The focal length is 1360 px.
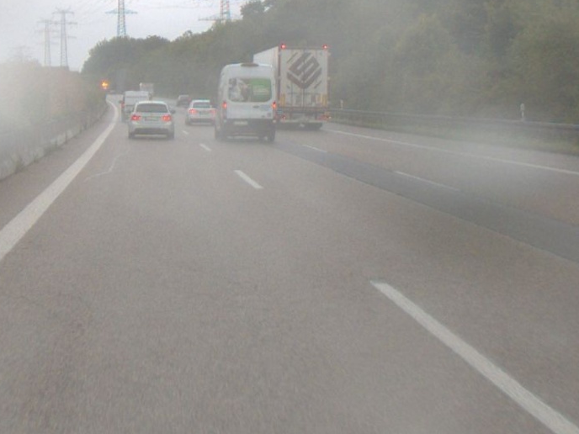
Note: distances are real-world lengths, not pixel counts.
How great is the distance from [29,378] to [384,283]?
4.70m

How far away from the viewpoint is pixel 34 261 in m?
12.6

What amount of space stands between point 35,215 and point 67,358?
9.83m

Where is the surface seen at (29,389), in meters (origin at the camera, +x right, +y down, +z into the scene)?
(-1.39, 0.87, 7.24)

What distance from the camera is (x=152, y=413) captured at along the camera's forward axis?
6758mm

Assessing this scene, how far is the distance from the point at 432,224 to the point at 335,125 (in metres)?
49.6

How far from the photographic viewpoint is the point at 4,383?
23.9 feet

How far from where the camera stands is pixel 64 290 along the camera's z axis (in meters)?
11.0

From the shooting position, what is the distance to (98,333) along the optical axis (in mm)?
8902

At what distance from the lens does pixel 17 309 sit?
9.81 m

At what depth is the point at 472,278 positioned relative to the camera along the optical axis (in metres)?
12.0

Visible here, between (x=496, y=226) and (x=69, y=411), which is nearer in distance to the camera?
(x=69, y=411)

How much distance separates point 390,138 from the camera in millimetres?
66471

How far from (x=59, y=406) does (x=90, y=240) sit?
7.75 meters

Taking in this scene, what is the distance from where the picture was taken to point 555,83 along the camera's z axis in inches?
2210

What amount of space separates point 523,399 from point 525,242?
8149 millimetres

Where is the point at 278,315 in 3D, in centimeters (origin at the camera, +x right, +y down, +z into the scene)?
(-8, 66, 977)

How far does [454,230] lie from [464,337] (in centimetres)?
747

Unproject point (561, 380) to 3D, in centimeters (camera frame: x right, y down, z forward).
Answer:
(151, 86, 780)
